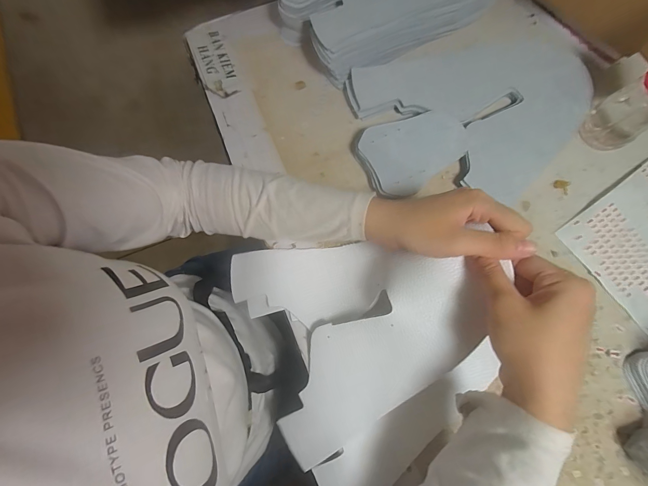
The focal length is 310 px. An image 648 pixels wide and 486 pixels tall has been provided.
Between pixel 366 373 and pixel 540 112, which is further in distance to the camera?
pixel 540 112

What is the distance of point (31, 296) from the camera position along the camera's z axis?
0.160 m

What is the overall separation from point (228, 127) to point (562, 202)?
1.336 feet

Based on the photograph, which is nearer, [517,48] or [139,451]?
[139,451]

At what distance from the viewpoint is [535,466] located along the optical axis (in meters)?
0.176

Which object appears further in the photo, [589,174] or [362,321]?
[589,174]

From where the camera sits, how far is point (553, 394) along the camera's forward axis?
176 mm

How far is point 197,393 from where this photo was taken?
0.714ft

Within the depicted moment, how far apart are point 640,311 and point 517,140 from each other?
0.225 meters

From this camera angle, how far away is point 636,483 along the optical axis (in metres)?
0.292

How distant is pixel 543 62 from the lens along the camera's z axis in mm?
402

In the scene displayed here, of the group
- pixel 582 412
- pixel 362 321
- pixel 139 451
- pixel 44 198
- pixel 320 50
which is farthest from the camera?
pixel 320 50

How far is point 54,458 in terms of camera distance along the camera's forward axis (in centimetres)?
14.2

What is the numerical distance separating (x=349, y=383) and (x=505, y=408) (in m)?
0.139

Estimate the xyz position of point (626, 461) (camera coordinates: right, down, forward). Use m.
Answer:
(0.289, 0.208, 0.299)

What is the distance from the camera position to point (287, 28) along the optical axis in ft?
1.341

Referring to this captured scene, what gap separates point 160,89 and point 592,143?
1.788 metres

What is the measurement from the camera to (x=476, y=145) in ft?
1.201

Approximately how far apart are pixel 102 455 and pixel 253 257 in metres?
0.212

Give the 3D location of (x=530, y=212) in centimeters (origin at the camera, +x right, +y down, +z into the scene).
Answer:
(23.7, -3.5, 35.9)

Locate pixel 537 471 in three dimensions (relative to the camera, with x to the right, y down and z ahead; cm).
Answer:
(12.0, 12.8, 17.6)

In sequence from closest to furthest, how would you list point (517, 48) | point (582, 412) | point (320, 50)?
point (582, 412) < point (320, 50) < point (517, 48)

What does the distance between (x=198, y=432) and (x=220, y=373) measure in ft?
0.328
